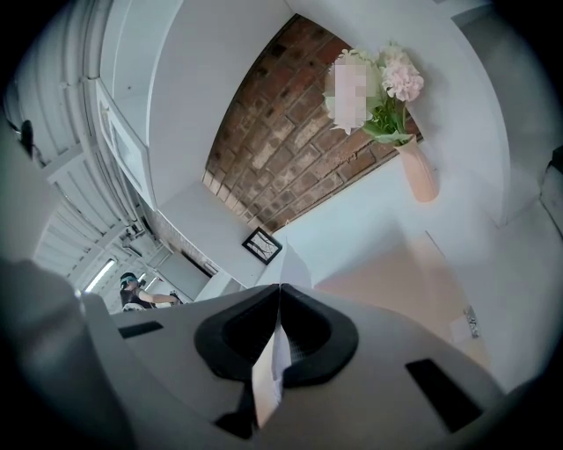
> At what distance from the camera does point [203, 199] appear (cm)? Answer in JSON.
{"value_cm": 54.9}
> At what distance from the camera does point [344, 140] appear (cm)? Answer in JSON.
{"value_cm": 33.0}
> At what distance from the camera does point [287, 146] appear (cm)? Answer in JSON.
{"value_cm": 40.7}
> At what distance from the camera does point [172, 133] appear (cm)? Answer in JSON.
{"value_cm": 23.6}
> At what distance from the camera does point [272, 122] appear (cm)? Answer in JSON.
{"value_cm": 37.1}
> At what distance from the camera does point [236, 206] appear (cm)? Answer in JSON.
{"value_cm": 69.8}
